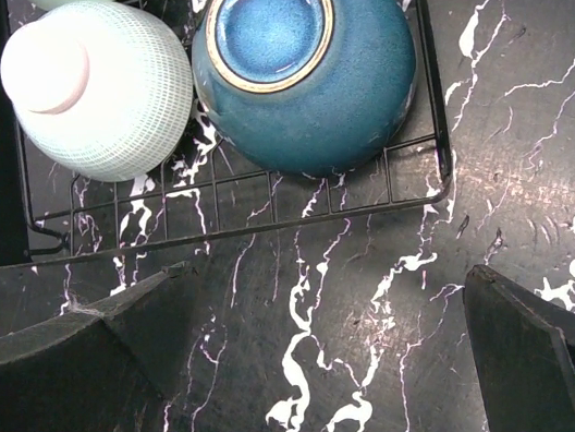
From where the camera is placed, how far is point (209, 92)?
23.5 centimetres

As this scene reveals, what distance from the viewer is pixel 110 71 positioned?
268 mm

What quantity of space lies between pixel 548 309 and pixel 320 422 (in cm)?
23.2

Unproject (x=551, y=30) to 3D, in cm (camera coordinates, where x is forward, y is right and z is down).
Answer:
(25.5, 15.3, -10.8)

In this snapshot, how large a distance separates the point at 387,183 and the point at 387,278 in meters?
0.060

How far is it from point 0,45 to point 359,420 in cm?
34.0

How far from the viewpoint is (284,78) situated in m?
0.210

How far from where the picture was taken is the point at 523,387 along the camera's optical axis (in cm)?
9.4

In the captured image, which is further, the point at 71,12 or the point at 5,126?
the point at 5,126

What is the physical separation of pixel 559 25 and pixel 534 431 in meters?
0.250

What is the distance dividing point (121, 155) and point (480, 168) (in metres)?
0.211

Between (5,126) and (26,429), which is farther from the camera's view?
(5,126)

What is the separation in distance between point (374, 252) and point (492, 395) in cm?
17.6

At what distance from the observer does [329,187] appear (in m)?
0.298

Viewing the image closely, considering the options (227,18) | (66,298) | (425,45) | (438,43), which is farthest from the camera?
(66,298)

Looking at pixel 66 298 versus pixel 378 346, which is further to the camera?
pixel 66 298

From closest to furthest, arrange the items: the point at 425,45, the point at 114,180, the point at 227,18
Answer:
the point at 227,18 < the point at 425,45 < the point at 114,180

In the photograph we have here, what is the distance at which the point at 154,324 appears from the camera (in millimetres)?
122

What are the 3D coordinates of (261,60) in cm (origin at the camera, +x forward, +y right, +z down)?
(21.4, -1.1, -6.9)

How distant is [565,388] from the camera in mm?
75

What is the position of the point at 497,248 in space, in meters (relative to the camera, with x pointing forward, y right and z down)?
(0.263, 0.123, 0.019)

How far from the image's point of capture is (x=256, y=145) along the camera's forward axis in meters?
0.240

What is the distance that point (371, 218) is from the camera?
0.948 ft
